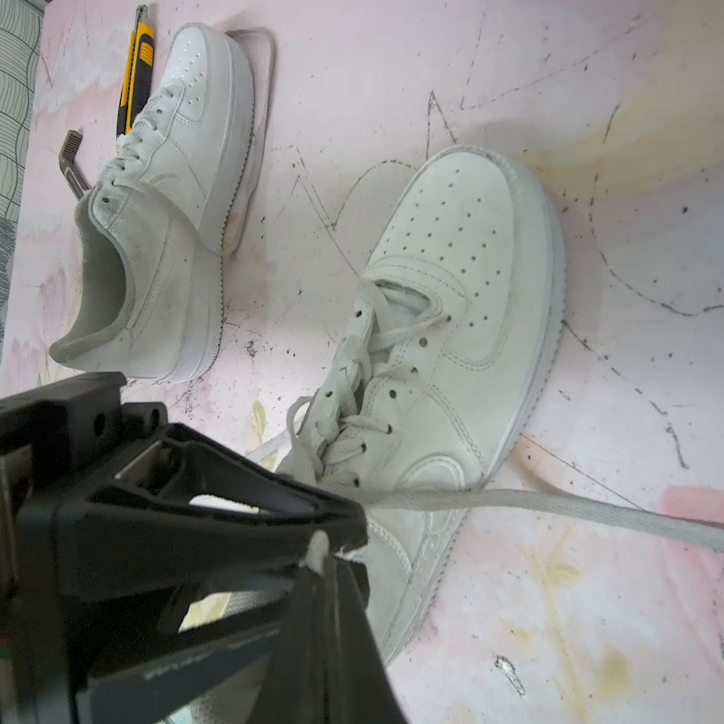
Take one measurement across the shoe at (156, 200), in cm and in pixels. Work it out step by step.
Actual size ≈ 10.5 cm
Opposite edges: (92, 188), (228, 214)
Size in pixels = √((228 − 92)² + (214 − 188)²) = 138 px
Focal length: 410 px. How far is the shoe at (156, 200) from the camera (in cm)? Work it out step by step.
Depth = focal length × actual size / size in pixels = 410 × 10.5 / 138 = 31.2 cm
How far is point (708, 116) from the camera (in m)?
0.18
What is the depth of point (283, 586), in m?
0.14
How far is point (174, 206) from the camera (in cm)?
29.4
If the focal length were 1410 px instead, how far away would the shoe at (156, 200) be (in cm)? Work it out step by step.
Depth = focal length × actual size / size in pixels = 1410 × 10.5 / 138 = 107.3 cm
